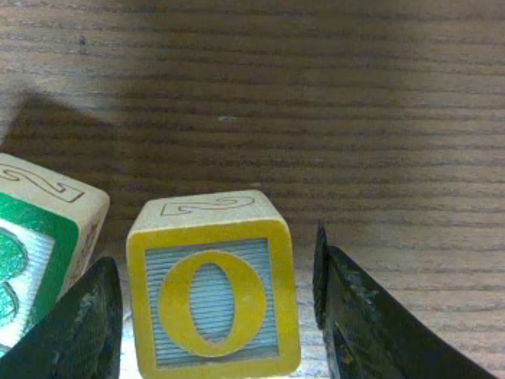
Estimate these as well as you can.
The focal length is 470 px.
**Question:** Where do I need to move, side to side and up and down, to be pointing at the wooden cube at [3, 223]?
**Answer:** left 3.6 cm, up 2.1 cm

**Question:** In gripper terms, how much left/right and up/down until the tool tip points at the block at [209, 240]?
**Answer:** right 0.0 cm, up 1.8 cm

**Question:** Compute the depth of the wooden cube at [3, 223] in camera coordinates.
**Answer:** about 8.3 cm

